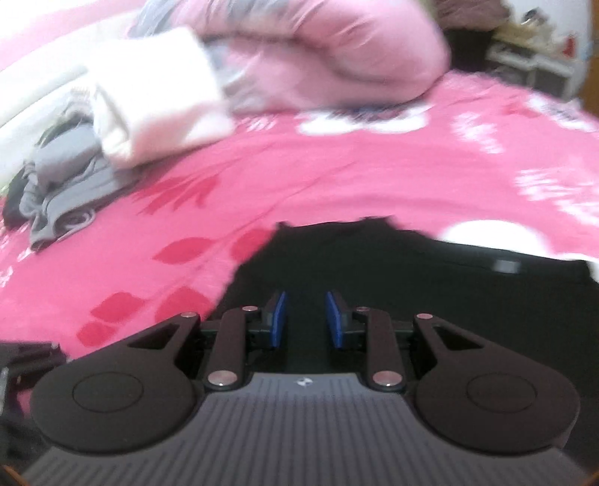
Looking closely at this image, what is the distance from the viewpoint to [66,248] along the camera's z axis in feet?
0.917

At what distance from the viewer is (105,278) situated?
23.3 cm

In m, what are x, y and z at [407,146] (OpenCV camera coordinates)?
(0.134, -0.113, 0.336)

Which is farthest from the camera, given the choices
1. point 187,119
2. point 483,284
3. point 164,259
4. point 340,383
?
point 187,119

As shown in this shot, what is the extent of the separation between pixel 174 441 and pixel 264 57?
1.750ft

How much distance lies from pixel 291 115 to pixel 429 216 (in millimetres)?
324

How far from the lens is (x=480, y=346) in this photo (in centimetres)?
6.5

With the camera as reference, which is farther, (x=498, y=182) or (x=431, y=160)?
(x=431, y=160)

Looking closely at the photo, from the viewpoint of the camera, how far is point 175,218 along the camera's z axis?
29.1cm

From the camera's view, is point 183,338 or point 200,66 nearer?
point 183,338

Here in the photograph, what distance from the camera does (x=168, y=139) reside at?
365 millimetres

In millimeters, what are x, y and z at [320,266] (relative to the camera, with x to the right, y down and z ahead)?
(12, 24, 205)

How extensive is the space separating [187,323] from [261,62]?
490mm

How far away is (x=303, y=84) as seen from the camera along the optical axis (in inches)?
17.37

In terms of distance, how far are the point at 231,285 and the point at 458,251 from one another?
17.9cm

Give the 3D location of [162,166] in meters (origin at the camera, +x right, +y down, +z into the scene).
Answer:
(-0.226, -0.105, 0.398)

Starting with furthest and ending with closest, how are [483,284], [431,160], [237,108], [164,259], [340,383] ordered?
[237,108], [431,160], [164,259], [483,284], [340,383]

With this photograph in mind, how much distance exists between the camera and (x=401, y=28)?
0.336 meters

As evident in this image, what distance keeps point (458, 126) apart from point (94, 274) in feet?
1.764

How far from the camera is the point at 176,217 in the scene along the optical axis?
29.4cm

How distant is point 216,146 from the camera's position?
41.3cm

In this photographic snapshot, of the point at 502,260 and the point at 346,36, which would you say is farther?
the point at 346,36

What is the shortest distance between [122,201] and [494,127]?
0.600 meters
